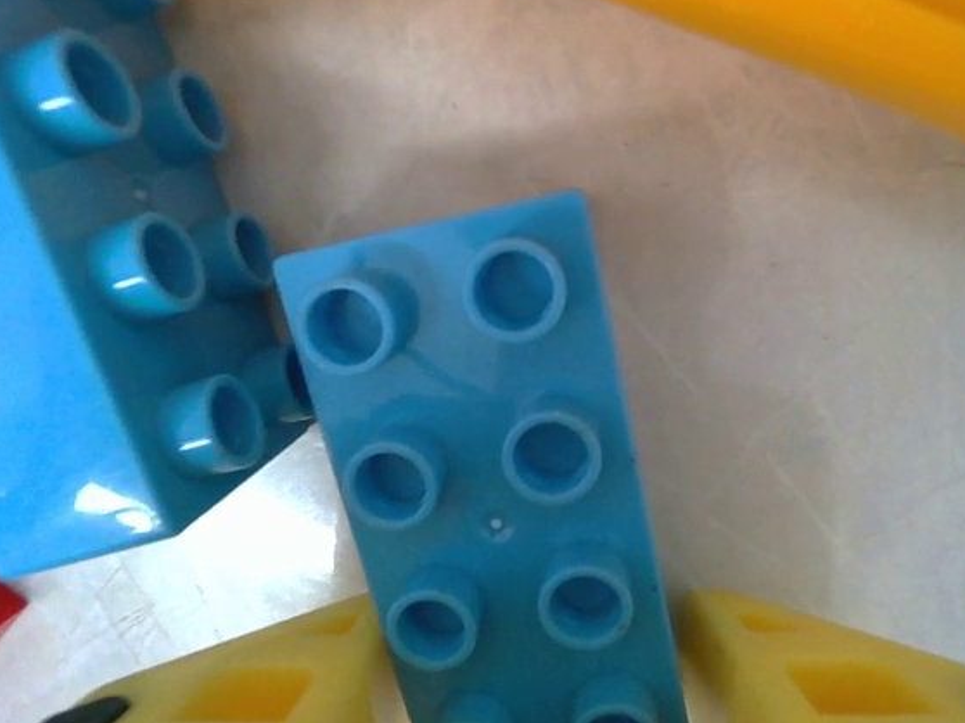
<question>Which side of the image, right or left, is nearer to the containers seen at (x=822, y=19)?</question>
<answer>right</answer>
<question>A crop window starts centred on the image; to move it farther from the containers seen at (x=822, y=19), should it slide left or right?</question>
<answer>left</answer>
